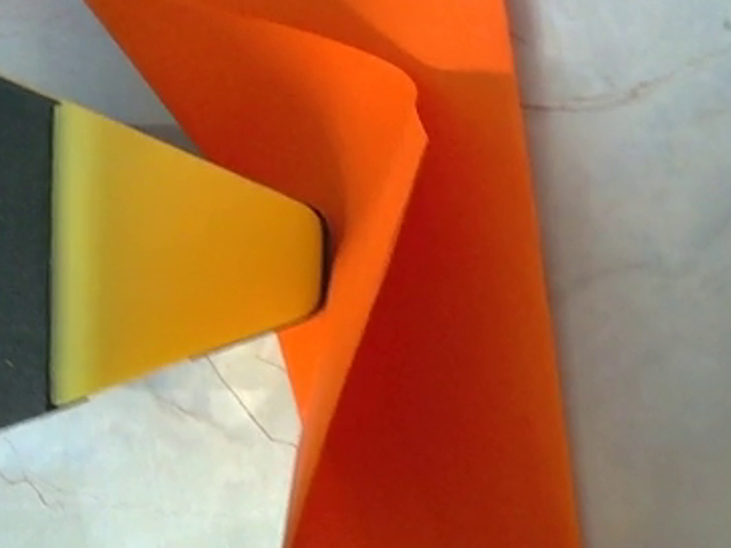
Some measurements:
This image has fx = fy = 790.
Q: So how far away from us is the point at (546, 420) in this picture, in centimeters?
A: Roughly 9.4 centimeters
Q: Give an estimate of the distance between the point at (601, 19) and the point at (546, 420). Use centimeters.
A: Roughly 4.5 centimeters
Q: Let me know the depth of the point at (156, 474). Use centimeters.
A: Roughly 15.1 centimeters
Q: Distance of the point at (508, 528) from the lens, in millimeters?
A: Roughly 97 millimeters
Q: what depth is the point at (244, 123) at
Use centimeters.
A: Roughly 12.6 centimeters
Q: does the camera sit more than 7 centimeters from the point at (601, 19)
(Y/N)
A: Y
